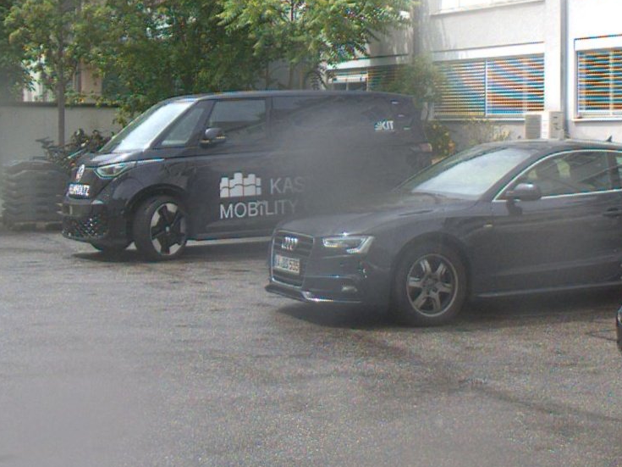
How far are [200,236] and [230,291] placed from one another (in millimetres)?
3444

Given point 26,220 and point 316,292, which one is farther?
point 26,220

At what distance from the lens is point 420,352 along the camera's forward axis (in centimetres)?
967

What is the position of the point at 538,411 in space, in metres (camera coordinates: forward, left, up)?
(7.56, -1.24, -0.93)

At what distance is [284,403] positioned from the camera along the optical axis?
7756 mm

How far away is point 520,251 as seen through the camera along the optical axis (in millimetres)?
11019

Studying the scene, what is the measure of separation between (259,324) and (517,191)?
7.60 feet

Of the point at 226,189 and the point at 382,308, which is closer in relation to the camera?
the point at 382,308

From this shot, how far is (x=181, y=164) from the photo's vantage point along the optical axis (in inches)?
624

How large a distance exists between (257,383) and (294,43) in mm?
21815

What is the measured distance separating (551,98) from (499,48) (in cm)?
206

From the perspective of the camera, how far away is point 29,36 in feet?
89.4

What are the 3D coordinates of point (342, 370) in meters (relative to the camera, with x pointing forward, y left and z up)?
(8.95, -0.20, -0.85)

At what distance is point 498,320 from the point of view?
1087 cm

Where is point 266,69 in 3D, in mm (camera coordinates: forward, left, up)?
(31985, 1061, 3680)

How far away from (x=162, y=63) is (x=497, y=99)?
23.1 ft

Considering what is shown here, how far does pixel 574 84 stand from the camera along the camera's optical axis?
25291mm

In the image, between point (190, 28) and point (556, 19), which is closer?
point (556, 19)

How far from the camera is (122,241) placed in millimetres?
15676

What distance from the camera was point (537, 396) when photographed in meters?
8.07

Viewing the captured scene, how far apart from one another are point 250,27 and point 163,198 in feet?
36.7

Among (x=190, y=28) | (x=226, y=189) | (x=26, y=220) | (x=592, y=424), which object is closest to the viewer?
(x=592, y=424)

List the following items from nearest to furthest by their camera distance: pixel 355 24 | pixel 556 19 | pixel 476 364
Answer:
1. pixel 476 364
2. pixel 556 19
3. pixel 355 24
